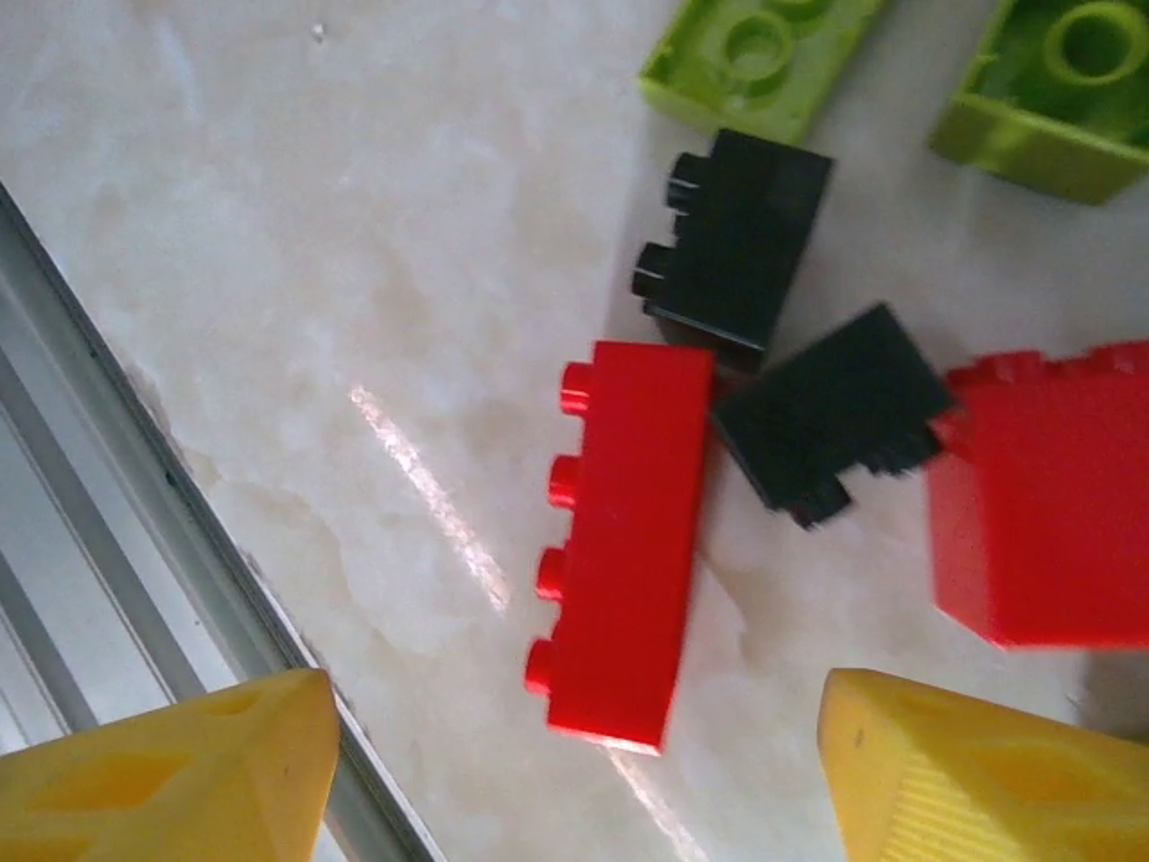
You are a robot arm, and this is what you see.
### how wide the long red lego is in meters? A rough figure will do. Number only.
0.02

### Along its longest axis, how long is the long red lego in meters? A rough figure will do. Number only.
0.06

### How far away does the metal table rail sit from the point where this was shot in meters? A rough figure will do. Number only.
0.17

